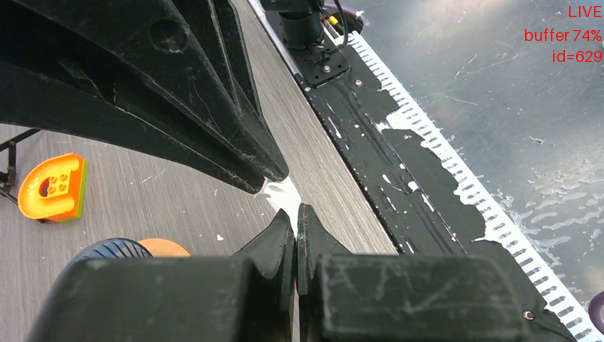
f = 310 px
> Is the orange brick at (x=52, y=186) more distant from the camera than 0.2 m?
yes
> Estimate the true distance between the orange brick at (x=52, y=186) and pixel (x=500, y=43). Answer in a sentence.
Going straight from the orange brick at (x=52, y=186) to pixel (x=500, y=43) covers 0.686 m.
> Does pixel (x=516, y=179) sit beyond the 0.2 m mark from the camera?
yes
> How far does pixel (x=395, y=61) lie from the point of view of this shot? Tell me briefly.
Pixel (x=395, y=61) has a depth from the camera of 0.472 m.
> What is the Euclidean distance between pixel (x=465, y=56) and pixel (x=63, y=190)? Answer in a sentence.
A string stretched from pixel (x=465, y=56) to pixel (x=63, y=190) would measure 0.615 m.
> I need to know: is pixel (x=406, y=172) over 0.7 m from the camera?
no
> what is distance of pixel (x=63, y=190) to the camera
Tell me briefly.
The camera's distance to pixel (x=63, y=190) comes out to 0.433 m.
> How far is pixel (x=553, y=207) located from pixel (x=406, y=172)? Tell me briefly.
Between pixel (x=553, y=207) and pixel (x=406, y=172), the distance is 0.167 m.
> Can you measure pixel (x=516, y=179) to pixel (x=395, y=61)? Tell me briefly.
Pixel (x=516, y=179) and pixel (x=395, y=61) sit about 0.237 m from each other.
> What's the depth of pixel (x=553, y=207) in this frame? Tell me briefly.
The depth of pixel (x=553, y=207) is 0.352 m.
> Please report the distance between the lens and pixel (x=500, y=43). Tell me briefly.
From the lens, pixel (x=500, y=43) is about 0.454 m away.
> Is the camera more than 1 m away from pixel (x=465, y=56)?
no
